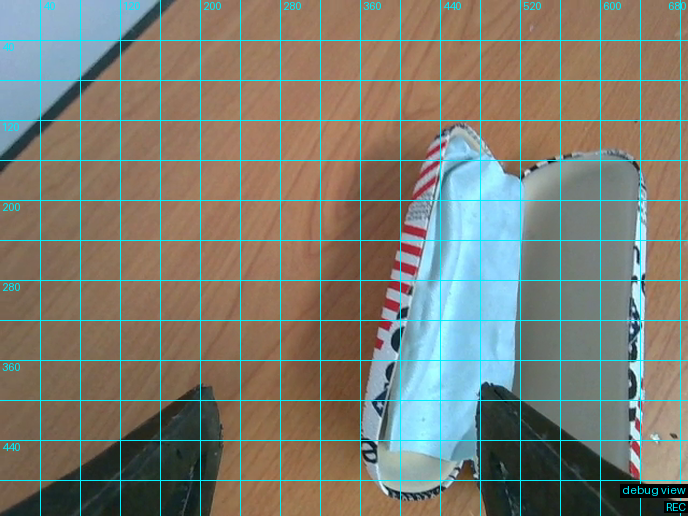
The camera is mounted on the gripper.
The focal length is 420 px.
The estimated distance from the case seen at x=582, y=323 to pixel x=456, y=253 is 58 millimeters.
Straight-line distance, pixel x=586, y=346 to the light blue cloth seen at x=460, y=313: 51 millimeters.
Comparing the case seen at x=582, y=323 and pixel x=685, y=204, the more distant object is pixel x=685, y=204.
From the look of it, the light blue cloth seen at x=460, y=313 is 189 millimeters from the camera.
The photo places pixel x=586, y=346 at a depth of 166 millimeters.
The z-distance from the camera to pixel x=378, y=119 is 250 millimeters.
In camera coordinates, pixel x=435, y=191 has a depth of 177 millimeters.
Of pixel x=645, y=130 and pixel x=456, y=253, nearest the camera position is pixel x=456, y=253.
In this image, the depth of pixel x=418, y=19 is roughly 273 millimeters.
